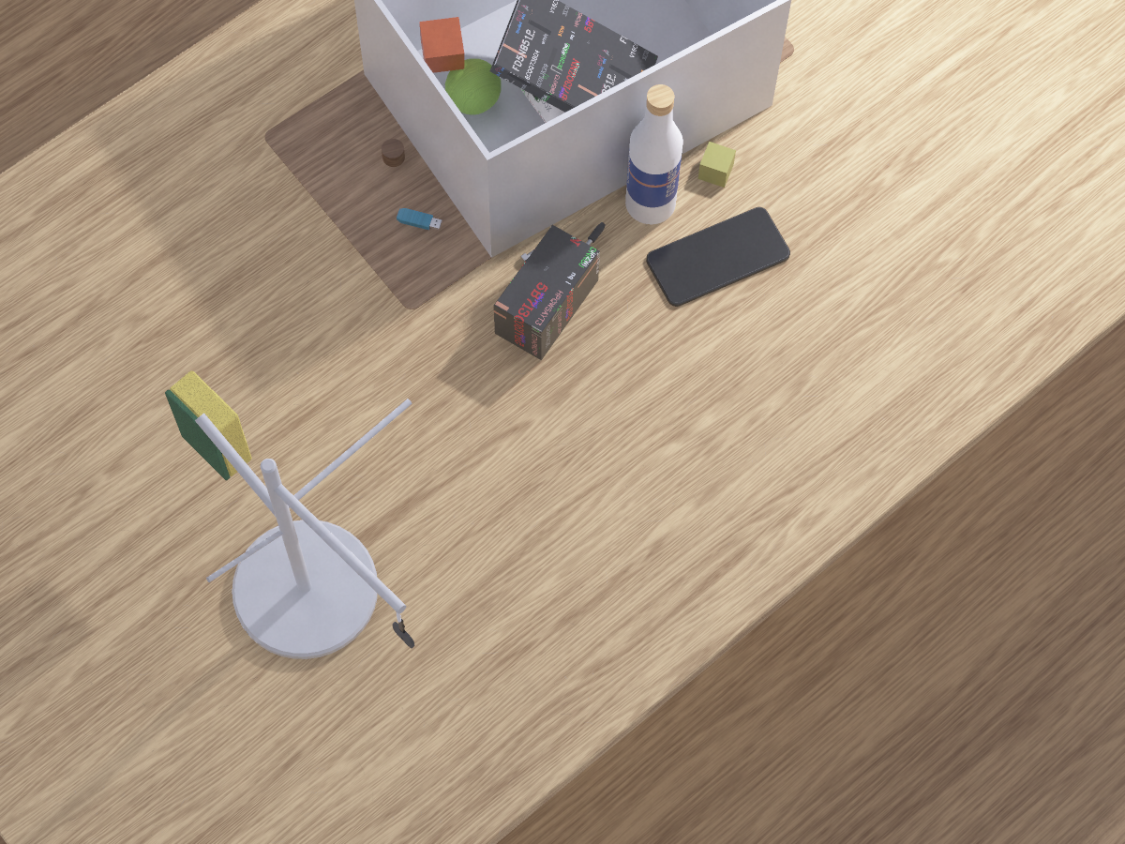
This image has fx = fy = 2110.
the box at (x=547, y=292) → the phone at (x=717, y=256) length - 23 centimeters
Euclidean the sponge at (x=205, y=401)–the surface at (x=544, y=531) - 42 centimeters
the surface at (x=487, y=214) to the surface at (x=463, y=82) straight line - 20 centimeters
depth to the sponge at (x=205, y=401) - 214 centimeters
